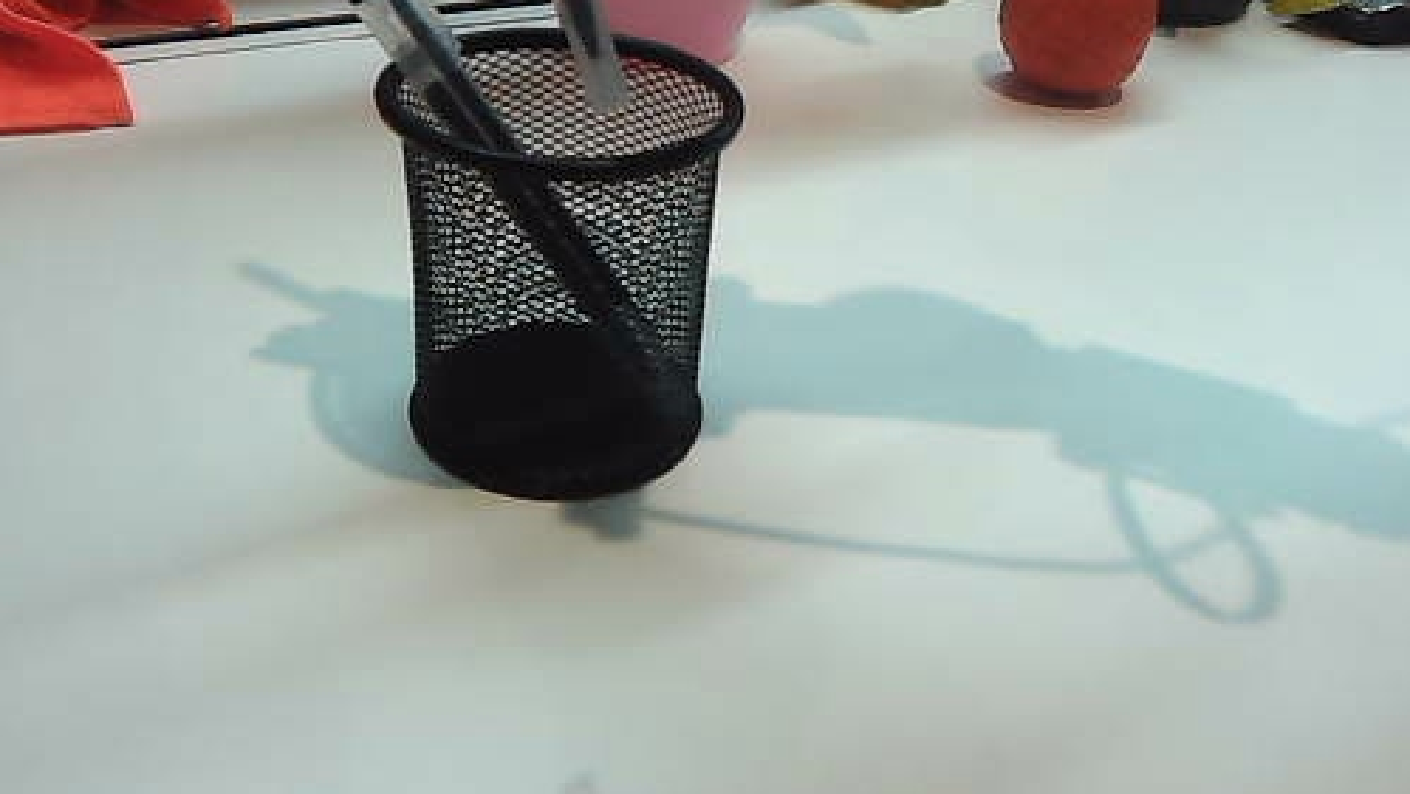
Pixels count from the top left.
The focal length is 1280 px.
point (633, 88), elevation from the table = 3.5 inches
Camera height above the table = 8.7 inches
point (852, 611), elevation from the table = 0.0 inches
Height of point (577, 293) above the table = 2.3 inches
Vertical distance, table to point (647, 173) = 3.6 inches
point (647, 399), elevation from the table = 0.9 inches
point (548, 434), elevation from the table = 0.6 inches
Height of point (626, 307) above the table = 2.1 inches
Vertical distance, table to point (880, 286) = 0.0 inches
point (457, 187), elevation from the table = 3.3 inches
